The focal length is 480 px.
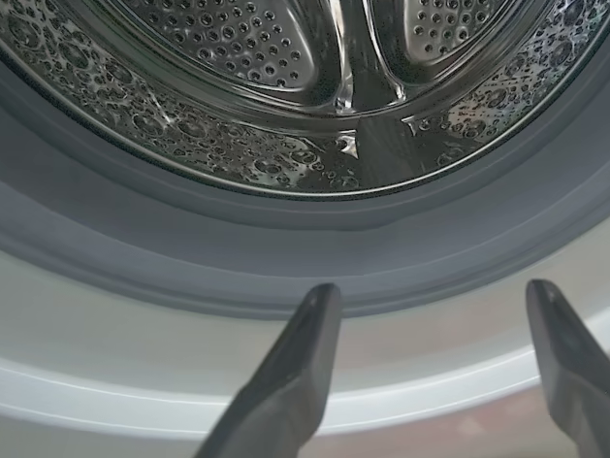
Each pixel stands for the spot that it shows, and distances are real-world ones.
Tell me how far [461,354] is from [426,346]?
0.062ft

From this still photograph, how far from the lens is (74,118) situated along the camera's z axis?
244 mm

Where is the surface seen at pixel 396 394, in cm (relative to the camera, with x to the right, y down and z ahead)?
(4.7, 8.7, 25.1)

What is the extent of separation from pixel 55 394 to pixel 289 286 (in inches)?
4.88

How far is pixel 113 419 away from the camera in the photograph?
0.843 feet

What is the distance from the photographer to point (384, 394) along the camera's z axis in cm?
25.3

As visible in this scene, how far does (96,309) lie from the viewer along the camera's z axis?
0.731ft

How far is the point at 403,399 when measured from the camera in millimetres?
248

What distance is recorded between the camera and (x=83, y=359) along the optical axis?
0.248 metres

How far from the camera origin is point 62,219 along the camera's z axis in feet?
0.643

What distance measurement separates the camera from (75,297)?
0.217 m

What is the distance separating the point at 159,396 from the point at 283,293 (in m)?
0.097

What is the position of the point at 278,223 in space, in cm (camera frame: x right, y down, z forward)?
(-1.1, -0.3, 23.0)

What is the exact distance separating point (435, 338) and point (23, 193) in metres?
0.183

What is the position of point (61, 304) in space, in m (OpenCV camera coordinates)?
(-0.096, 0.030, 0.219)

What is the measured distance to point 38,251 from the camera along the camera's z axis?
200 mm
